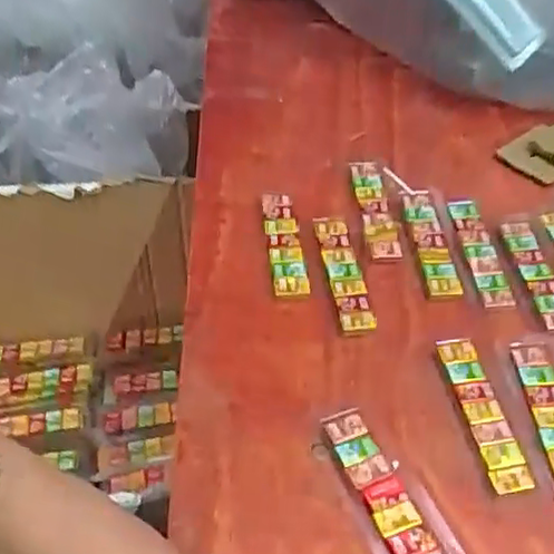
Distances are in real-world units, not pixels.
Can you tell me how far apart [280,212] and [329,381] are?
0.552ft

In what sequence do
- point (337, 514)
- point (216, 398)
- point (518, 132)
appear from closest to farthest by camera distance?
point (337, 514) → point (216, 398) → point (518, 132)

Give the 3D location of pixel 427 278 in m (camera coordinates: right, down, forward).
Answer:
(0.116, 0.001, 0.560)

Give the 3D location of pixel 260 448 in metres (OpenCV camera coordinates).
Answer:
(-0.011, 0.107, 0.453)

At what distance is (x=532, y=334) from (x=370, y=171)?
9.02 inches

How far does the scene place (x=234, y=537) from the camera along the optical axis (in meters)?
0.407

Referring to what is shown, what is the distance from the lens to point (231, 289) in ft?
1.815

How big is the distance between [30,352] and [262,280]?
398 millimetres

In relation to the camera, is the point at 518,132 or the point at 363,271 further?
the point at 518,132

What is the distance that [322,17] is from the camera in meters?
0.854

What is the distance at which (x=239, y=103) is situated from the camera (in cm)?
78.1

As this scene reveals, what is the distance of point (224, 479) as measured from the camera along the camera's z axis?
43.7 cm

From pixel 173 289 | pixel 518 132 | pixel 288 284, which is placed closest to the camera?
pixel 288 284

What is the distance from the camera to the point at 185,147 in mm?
1047

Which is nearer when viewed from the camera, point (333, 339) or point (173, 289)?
point (333, 339)

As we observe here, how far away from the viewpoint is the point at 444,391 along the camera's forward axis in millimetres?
482

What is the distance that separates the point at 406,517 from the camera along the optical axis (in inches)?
15.98

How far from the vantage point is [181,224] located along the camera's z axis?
782mm

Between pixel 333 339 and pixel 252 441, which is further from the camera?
pixel 333 339

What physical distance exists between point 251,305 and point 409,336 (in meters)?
0.118

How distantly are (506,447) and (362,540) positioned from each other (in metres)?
0.110

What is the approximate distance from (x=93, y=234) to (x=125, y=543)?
51.9 cm

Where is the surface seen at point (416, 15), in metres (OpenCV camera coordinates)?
(0.141, -0.260, 0.766)
